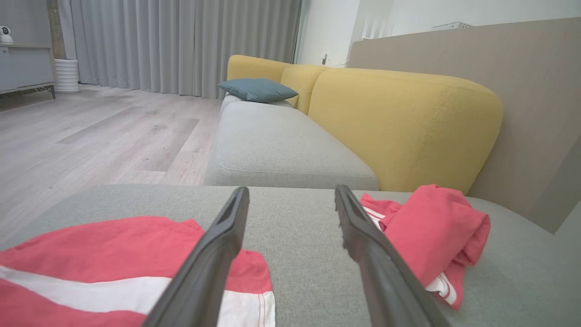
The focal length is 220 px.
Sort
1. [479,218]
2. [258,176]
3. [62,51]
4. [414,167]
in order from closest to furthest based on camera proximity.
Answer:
1. [479,218]
2. [258,176]
3. [414,167]
4. [62,51]

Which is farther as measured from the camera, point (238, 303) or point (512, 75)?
point (512, 75)

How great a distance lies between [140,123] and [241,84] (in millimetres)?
943

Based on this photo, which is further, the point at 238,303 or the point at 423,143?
the point at 423,143

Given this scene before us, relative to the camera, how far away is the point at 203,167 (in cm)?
131.4

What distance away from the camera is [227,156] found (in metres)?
0.672

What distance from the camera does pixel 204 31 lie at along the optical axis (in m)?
3.090

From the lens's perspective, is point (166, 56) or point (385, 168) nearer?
point (385, 168)

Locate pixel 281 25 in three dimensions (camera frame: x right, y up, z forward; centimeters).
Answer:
(-13.9, 221.3, 327.4)

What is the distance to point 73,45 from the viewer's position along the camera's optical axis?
272.0 centimetres

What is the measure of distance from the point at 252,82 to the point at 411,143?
140.8 cm

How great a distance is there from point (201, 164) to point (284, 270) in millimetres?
1205

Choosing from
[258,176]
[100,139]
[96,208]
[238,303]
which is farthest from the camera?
[100,139]

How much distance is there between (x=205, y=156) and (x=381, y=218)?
1.308 meters

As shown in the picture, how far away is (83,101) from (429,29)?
3.122 metres

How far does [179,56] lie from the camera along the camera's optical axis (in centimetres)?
314.2

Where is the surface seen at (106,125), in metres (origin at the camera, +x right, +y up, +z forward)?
(-1.440, 0.379, 1.688)

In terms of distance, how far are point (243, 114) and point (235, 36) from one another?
9.041 ft

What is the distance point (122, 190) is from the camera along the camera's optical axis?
41.2cm

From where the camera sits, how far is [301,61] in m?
3.051

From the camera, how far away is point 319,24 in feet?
8.031

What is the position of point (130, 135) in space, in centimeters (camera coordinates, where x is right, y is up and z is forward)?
(-115.2, 27.4, 157.3)

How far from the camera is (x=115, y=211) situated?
34.0 cm
